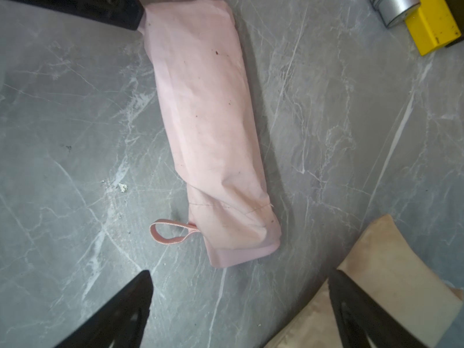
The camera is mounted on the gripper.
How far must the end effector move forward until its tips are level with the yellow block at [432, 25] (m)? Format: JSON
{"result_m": 0.155}
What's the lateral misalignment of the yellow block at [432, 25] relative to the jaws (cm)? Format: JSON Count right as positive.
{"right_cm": 17.3}
